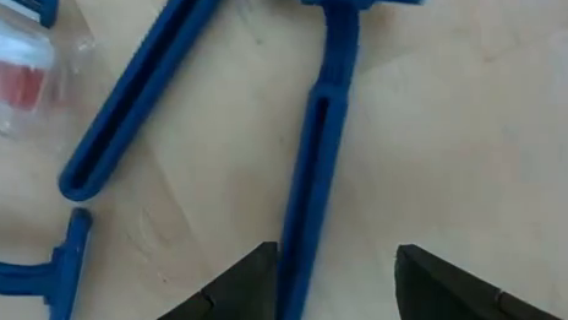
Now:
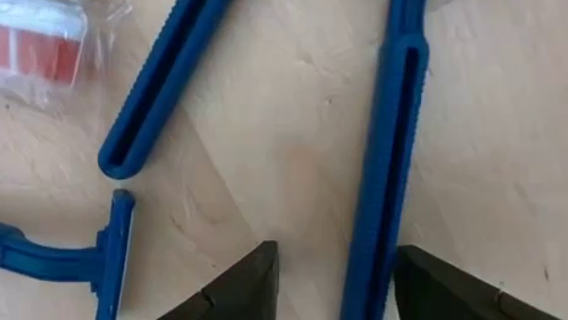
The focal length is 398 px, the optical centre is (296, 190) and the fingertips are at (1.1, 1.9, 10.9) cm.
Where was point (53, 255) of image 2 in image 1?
[6, 270]
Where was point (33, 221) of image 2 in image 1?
out of view
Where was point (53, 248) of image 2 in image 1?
[7, 263]
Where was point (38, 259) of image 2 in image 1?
out of view
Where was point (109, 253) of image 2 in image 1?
[64, 268]
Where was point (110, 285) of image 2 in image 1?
[64, 298]
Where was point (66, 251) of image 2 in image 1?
[20, 267]
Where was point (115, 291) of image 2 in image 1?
[68, 304]
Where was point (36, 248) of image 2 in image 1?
out of view
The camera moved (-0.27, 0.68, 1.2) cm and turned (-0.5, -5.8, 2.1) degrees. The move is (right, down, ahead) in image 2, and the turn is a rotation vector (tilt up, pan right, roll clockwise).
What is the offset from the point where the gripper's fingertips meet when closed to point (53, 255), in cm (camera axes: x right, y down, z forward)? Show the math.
In image 1: (6, 270)
Lens distortion: small
With the camera's turn undone = (6, 270) rotated by (0.5, 5.8, -2.1) degrees = (67, 271)
Shift in y = 271 - 255 = 16 px
Pixels from centre = 271 - 190 = 81 px
Depth = (focal length × move down - pixels from centre × move ahead) / shift = (398 × 0.68 - 81 × 1.2) / 16 = (270.64 - 97.2) / 16 = 173.44 / 16 = 10.8 cm
Right of the camera = (x - centre x) × depth / focal length = (53 - 296) × 10.8 / 398 = -6.6 cm
Down from the camera = (y - centre y) × depth / focal length = (255 - 190) × 10.8 / 398 = 1.8 cm
Offset = (right, down, depth) - fingertips = (-6.6, 1.8, 10.8) - (1.1, 1.9, 10.9) = (-7.7, -0.1, -0.1) cm
Is that point where the fingertips would close? no
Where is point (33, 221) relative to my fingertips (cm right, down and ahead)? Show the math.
In image 1: out of view, so can't triangulate
Depth ≈ 11.2 cm
Right of the camera = (x - centre x) × depth / focal length = (33 - 296) × 11.2 / 398 = -7.4 cm
Down from the camera = (y - centre y) × depth / focal length = (221 - 190) × 11.2 / 398 = 0.9 cm
Offset = (right, down, depth) - fingertips = (-7.4, 0.9, 11.2) - (1.1, 1.9, 10.9) = (-8.5, -1.0, 0.3) cm
Is that point where the fingertips would close? no
